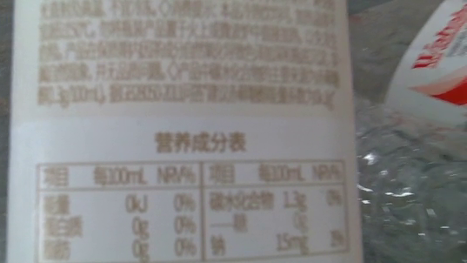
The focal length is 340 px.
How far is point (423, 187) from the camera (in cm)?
13.1
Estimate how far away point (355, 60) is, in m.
0.180
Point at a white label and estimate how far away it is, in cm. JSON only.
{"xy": [184, 117], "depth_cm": 5.8}
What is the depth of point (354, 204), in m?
0.066
